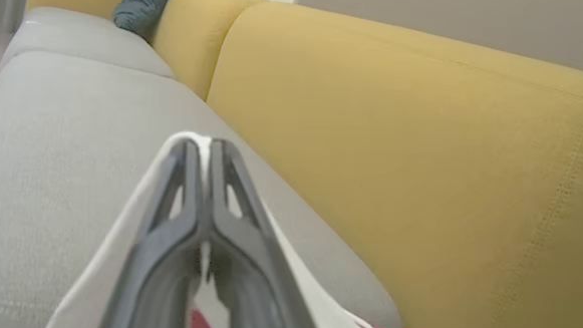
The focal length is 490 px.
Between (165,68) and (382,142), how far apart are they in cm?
104.7

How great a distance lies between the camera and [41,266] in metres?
0.451

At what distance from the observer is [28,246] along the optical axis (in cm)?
46.7

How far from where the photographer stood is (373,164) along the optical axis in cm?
82.3

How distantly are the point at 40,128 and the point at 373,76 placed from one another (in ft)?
1.855

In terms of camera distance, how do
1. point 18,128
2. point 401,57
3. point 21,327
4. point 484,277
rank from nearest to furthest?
point 21,327
point 484,277
point 18,128
point 401,57

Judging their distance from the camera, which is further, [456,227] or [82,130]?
[82,130]

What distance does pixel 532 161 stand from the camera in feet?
2.030

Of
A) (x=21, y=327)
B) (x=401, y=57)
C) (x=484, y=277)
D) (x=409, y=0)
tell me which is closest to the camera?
(x=21, y=327)

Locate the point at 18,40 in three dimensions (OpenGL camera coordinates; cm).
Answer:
(-86.7, 39.1, -141.8)

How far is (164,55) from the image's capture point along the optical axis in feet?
6.492

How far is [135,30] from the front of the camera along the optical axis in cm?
214.6

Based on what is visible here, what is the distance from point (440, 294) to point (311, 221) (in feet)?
0.672

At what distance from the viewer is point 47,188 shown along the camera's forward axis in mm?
569

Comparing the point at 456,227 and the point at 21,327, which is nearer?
the point at 21,327

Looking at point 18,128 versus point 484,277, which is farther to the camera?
point 18,128

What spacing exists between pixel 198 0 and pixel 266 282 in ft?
6.134

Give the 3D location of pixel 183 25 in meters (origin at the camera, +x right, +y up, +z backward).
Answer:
(-0.415, 0.537, -1.829)

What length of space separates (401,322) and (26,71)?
3.018 ft

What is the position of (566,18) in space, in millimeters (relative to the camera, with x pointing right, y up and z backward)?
(486, 263, -941)

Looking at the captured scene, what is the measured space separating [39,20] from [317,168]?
4.677 ft

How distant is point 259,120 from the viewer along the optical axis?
1.188m

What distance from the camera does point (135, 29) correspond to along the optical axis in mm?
2142
